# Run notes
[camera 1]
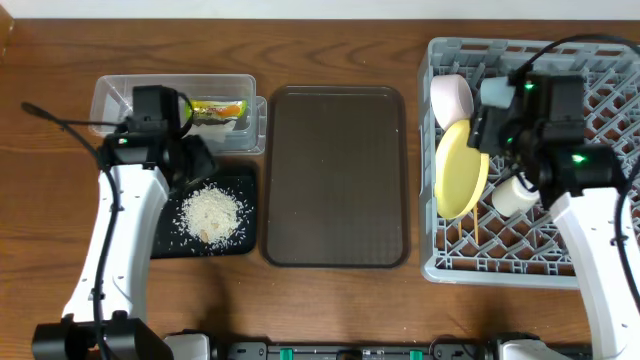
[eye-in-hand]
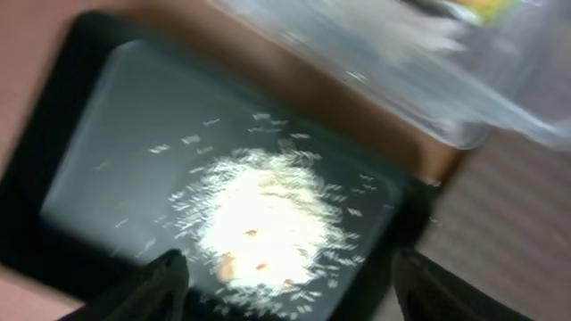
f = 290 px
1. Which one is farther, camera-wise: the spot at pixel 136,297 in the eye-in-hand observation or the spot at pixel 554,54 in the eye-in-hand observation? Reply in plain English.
Of the two, the spot at pixel 136,297 in the eye-in-hand observation and the spot at pixel 554,54 in the eye-in-hand observation, the farther is the spot at pixel 554,54 in the eye-in-hand observation.
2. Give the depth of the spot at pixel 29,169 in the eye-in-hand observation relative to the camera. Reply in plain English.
The spot at pixel 29,169 in the eye-in-hand observation appears at a camera distance of 20.0 centimetres.
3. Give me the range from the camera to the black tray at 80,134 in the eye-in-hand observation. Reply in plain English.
The camera depth at the black tray at 80,134 in the eye-in-hand observation is 21.8 centimetres.
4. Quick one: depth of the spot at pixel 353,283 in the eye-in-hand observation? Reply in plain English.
As far as I can tell, the spot at pixel 353,283 in the eye-in-hand observation is 24.5 centimetres from the camera.
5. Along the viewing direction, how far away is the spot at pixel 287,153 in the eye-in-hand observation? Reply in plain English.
The camera depth at the spot at pixel 287,153 in the eye-in-hand observation is 22.7 centimetres.
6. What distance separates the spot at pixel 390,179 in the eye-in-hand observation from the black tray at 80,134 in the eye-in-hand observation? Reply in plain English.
Between the spot at pixel 390,179 in the eye-in-hand observation and the black tray at 80,134 in the eye-in-hand observation, the distance is 24.3 centimetres.
